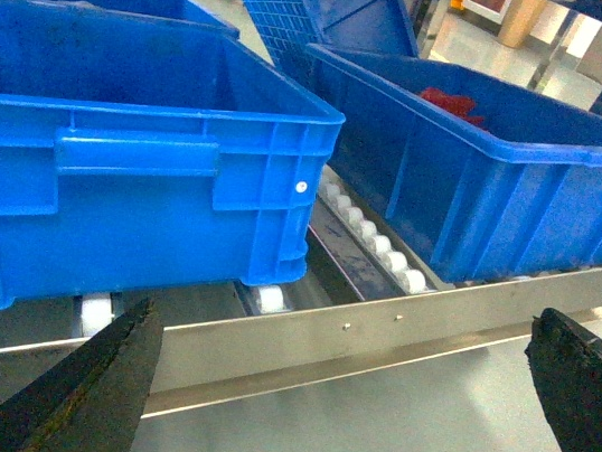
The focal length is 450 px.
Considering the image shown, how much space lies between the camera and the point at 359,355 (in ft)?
1.527

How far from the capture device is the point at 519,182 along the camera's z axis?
439mm

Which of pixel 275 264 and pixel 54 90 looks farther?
pixel 54 90

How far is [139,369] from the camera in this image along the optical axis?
0.087 m

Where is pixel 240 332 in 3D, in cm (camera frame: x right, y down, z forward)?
(-4.9, 8.7, 36.4)

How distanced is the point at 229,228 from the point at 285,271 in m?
0.081

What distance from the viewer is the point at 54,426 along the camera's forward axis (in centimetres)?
6.5

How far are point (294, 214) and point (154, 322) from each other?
0.307 metres

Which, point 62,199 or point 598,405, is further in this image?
point 62,199

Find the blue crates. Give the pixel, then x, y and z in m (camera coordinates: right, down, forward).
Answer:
(116, 142), at (-0.118, -0.054, 0.287)

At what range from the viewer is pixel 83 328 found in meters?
0.345

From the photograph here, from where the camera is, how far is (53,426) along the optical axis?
6.4cm

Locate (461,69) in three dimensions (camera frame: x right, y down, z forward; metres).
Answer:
(0.314, -0.305, 0.866)

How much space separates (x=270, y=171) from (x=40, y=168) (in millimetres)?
161

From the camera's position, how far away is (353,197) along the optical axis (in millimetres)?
703

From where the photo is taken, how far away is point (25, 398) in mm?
69

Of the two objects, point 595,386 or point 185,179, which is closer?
point 595,386

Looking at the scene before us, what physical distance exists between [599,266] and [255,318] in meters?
0.497
